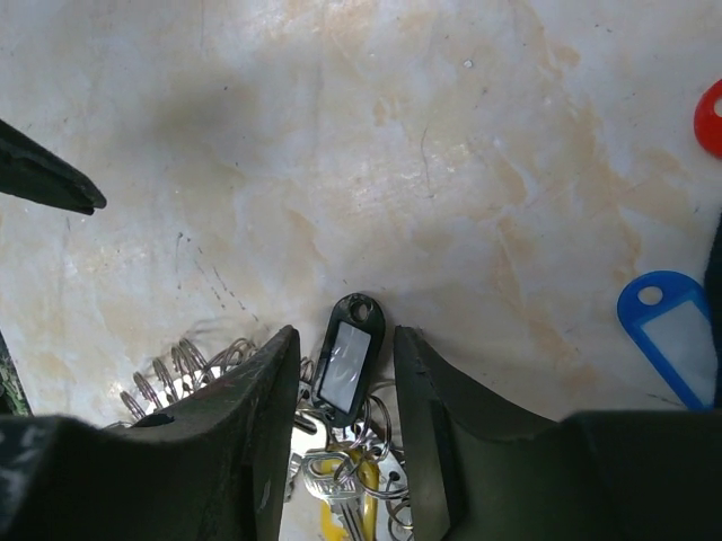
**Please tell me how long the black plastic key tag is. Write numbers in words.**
five centimetres

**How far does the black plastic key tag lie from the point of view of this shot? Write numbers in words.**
fifteen centimetres

